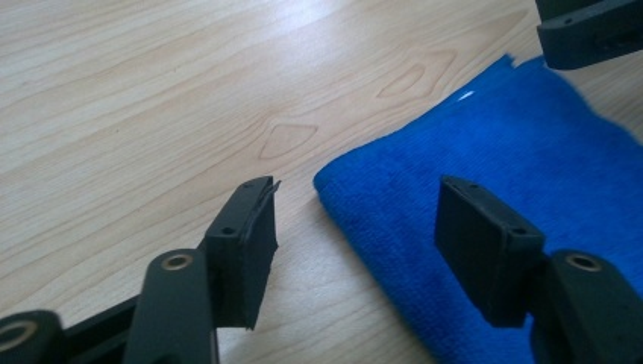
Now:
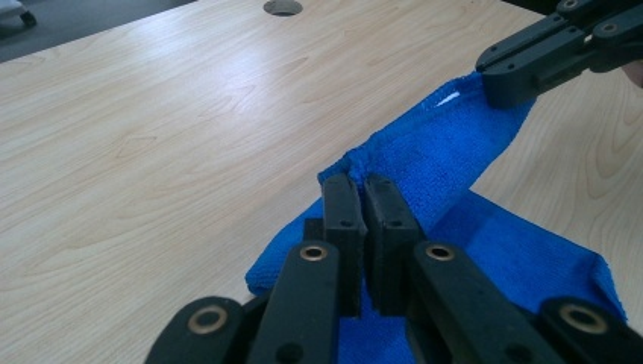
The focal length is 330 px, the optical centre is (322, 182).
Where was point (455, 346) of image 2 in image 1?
on the gripper
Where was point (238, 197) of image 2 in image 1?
hidden
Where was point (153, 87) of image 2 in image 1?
[300, 29]
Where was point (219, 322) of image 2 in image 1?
on the gripper
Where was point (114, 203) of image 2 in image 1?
hidden
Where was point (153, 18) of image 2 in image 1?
out of view
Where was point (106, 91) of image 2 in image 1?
[230, 27]
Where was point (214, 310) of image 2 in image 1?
on the gripper
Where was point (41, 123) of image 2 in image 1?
[137, 73]
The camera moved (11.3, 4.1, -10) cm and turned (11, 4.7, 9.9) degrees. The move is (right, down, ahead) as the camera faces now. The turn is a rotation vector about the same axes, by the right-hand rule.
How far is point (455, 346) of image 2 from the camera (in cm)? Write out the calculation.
Same point in image 1: it moves with the camera, so can't triangulate
Depth by eye ≈ 4.9 cm
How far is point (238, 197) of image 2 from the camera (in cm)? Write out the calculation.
Same point in image 1: hidden, so can't triangulate
Depth by eye ≈ 22.6 cm
